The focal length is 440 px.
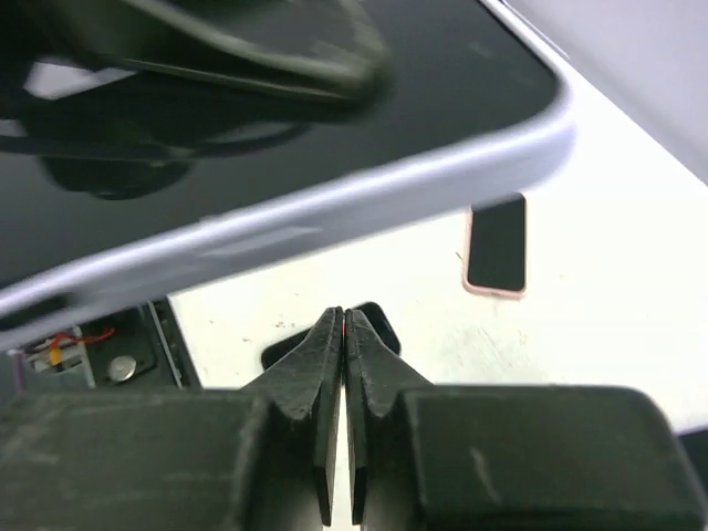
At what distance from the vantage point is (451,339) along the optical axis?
50.2cm

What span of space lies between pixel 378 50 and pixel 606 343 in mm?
518

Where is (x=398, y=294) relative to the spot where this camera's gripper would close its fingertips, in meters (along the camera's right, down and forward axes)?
(0.060, 0.019, 0.380)

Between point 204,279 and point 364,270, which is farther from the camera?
point 364,270

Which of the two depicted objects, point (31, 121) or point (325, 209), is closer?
point (325, 209)

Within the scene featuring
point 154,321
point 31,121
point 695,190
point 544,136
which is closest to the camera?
point 544,136

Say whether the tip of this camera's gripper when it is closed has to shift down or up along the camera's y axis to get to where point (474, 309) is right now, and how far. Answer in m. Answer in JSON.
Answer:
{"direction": "down", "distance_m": 0.035}

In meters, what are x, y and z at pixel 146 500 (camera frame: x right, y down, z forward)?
(-0.014, 0.016, 0.029)

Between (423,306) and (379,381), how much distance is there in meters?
0.445

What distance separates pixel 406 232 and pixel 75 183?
49.8 cm

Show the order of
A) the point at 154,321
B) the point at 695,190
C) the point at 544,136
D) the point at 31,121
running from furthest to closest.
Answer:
1. the point at 695,190
2. the point at 154,321
3. the point at 31,121
4. the point at 544,136

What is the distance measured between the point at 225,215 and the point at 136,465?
1.76 inches

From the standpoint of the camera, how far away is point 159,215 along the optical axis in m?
0.073

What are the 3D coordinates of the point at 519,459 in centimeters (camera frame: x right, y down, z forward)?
(1.2, 1.4, 3.1)

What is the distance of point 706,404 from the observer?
0.460 metres

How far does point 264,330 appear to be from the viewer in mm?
516

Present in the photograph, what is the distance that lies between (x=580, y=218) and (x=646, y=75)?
248 mm

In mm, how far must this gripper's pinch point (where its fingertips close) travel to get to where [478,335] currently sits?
389

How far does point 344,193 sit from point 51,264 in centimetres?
5.0

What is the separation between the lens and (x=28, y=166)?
9.5 centimetres

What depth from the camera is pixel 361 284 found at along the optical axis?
1.760 ft

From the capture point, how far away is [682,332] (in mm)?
496

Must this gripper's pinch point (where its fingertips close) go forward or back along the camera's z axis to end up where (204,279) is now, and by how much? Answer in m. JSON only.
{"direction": "back", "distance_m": 0.075}

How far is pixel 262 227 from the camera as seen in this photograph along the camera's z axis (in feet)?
0.222

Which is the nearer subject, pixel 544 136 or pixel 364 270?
pixel 544 136

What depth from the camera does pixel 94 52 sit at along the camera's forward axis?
108mm

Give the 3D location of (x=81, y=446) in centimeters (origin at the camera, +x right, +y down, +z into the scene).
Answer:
(-1.9, 1.3, 3.1)
